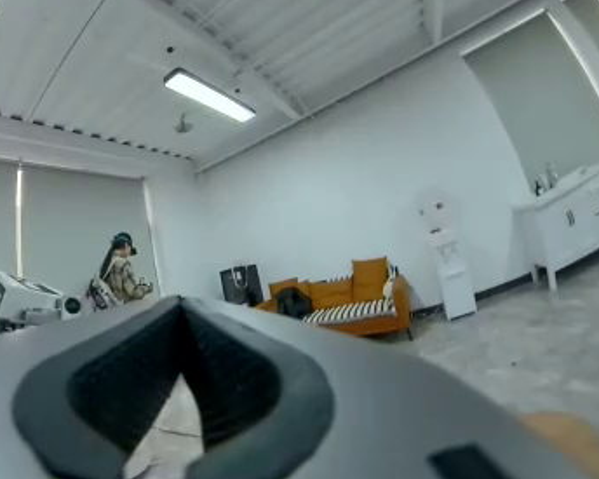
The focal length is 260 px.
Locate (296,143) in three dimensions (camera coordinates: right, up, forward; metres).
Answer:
(0.015, 1.333, 3.668)

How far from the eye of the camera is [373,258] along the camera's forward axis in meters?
3.461

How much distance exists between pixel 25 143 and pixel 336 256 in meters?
3.939

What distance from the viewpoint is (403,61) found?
114.06 inches

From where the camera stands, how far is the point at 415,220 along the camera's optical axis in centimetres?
325.8

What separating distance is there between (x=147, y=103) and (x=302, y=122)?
2.197 m

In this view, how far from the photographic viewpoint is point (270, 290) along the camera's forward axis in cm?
372.0

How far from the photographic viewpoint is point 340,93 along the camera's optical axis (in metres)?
3.202

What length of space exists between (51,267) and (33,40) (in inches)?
87.19

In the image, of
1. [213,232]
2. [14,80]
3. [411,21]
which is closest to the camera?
[14,80]

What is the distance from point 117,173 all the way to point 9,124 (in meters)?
1.496

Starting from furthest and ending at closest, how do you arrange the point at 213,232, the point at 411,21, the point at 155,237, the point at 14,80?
the point at 213,232
the point at 155,237
the point at 411,21
the point at 14,80

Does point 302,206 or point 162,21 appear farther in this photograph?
point 302,206

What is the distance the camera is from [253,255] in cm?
399.3

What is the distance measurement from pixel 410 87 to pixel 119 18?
10.911 ft

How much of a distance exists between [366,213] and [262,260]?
1579mm

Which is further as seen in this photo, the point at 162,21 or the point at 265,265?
the point at 265,265

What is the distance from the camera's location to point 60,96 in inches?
57.40

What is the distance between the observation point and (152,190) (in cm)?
323.7

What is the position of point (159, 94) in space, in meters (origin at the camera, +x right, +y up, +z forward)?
(-1.343, 1.452, 2.109)

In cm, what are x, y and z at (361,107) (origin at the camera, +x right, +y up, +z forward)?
(90.0, 164.9, 331.9)

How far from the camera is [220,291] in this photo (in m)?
4.196

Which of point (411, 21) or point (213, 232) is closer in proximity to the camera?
point (411, 21)
